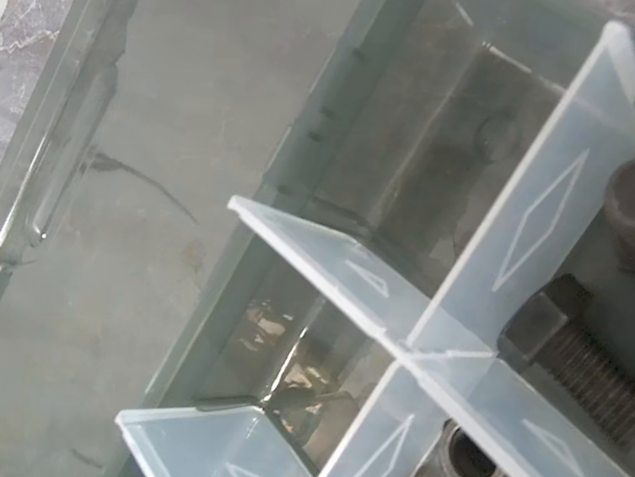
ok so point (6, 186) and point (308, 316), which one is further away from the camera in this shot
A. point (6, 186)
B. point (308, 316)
A
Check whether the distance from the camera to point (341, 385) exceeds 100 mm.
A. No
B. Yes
B
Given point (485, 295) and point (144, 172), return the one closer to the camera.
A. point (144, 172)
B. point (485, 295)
B
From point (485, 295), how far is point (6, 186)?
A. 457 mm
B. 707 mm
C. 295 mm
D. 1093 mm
C
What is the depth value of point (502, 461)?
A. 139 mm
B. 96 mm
B
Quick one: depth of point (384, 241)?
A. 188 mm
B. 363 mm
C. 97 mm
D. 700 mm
A
